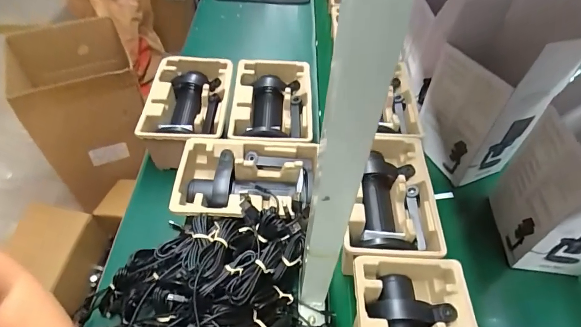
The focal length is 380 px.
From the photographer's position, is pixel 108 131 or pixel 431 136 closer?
pixel 431 136

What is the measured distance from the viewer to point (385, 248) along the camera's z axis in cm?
52.7

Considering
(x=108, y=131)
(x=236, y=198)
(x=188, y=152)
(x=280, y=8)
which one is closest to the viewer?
(x=236, y=198)

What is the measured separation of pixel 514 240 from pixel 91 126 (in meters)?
1.271

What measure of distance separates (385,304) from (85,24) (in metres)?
1.362

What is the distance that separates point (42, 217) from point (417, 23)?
124.6 cm

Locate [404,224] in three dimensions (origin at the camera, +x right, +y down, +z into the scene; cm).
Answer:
(17.3, 9.2, 57.6)

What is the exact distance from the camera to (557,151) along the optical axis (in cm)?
54.2

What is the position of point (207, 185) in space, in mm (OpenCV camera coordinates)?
(-132, 35, 606)

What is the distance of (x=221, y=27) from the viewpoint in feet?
4.263

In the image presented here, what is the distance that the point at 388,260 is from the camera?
0.523 meters

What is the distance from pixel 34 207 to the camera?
122.7cm

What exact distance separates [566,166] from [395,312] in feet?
1.032

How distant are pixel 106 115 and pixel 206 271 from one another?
3.301 ft

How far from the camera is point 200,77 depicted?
0.757 metres

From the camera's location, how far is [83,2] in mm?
1630

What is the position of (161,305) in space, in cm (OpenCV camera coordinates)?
(-16.9, 18.5, 49.7)

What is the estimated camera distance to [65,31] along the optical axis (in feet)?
4.269

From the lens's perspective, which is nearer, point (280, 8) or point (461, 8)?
point (461, 8)

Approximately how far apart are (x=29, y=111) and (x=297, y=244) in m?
1.199

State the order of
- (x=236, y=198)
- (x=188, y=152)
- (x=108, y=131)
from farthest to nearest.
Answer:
(x=108, y=131) > (x=188, y=152) > (x=236, y=198)

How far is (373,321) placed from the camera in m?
0.468

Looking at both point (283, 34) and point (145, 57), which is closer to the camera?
point (283, 34)
